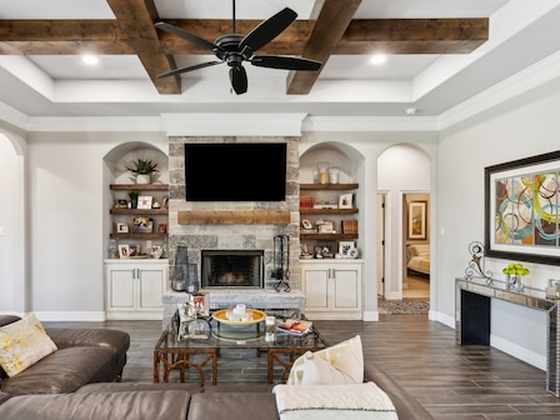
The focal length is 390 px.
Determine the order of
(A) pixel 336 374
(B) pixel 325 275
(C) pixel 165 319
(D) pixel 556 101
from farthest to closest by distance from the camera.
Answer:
(B) pixel 325 275 > (C) pixel 165 319 > (D) pixel 556 101 > (A) pixel 336 374

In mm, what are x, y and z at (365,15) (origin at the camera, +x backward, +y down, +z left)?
(-3437, -1647, -711)

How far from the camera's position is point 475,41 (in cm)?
360

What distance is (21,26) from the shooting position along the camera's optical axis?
3.15m

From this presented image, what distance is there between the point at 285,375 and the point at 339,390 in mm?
1651

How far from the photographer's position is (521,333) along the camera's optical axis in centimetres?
418

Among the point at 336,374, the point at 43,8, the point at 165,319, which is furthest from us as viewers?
the point at 165,319

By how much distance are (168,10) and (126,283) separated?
370cm

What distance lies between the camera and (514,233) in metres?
4.27

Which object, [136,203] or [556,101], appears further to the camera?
[136,203]

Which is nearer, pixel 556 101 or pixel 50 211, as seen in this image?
pixel 556 101

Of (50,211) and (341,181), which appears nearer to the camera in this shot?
(50,211)

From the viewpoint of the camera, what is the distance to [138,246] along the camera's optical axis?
5.73m

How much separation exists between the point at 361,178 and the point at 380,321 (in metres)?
2.09

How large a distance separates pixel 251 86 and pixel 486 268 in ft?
11.6

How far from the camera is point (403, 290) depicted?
26.3ft

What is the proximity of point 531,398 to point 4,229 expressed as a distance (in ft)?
21.7

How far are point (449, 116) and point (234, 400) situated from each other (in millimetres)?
5157

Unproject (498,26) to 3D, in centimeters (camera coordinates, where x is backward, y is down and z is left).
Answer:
(-348, -152, -179)

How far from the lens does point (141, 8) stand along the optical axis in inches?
107

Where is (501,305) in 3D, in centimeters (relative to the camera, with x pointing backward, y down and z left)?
(-449, 106, -242)

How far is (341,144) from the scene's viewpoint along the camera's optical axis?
18.9ft

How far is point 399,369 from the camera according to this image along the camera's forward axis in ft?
12.5
